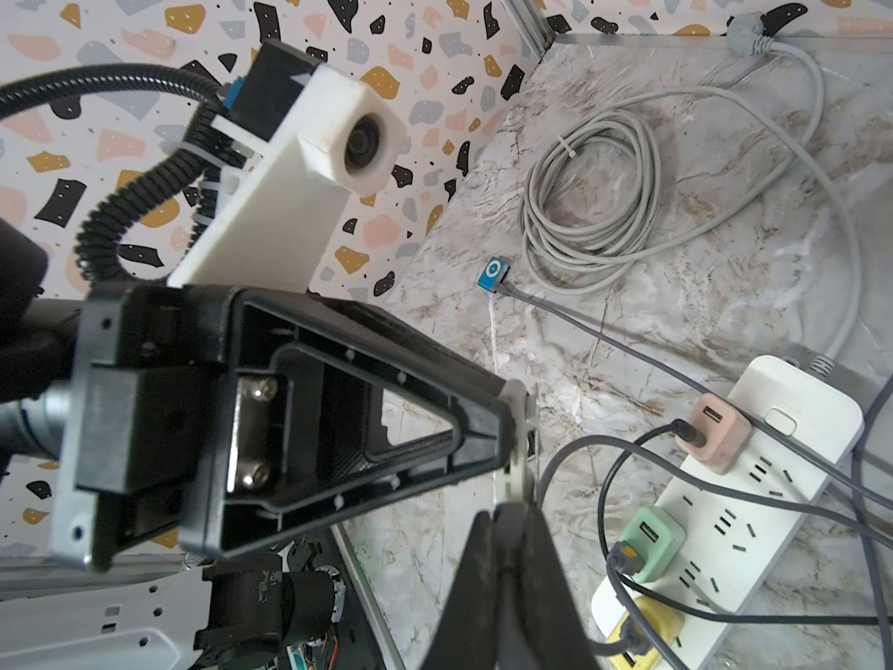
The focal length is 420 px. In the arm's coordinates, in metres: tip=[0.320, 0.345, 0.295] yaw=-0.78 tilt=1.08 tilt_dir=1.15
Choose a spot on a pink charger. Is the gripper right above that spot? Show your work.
Pink charger: pixel (723, 427)
Going straight down, the gripper lands at: (719, 544)
Error right in the picture ≈ 0.023 m
Error up in the picture ≈ 0.061 m
Picture right, in the arm's axes = (cos(yaw), sin(yaw)) = (cos(-0.78), sin(-0.78)) = (0.711, -0.703)
Picture up, in the arm's axes = (-sin(yaw), cos(yaw)) = (0.703, 0.711)
Move = error right · picture right + error up · picture up = 0.023 · (0.711, -0.703) + 0.061 · (0.703, 0.711) = (0.059, 0.027) m
Goal = tip + move = (0.320, 0.345) + (0.059, 0.027) = (0.379, 0.372) m
Distance to move = √(0.059² + 0.027²) = 0.065 m
Lined up (within 0.02 m)? 0.065 ≥ 0.02, so no
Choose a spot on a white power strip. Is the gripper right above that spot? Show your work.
White power strip: pixel (739, 534)
Going straight down, the gripper lands at: (719, 544)
Error right in the picture ≈ 0.013 m
Error up in the picture ≈ 0.005 m
Picture right, in the arm's axes = (cos(yaw), sin(yaw)) = (cos(-0.78), sin(-0.78)) = (0.711, -0.703)
Picture up, in the arm's axes = (-sin(yaw), cos(yaw)) = (0.703, 0.711)
Move = error right · picture right + error up · picture up = 0.013 · (0.711, -0.703) + 0.005 · (0.703, 0.711) = (0.013, -0.006) m
Goal = tip + move = (0.320, 0.345) + (0.013, -0.006) = (0.333, 0.339) m
Distance to move = √(0.013² + (-0.006)²) = 0.014 m
Lined up (within 0.02 m)? 0.014 < 0.02, so yes
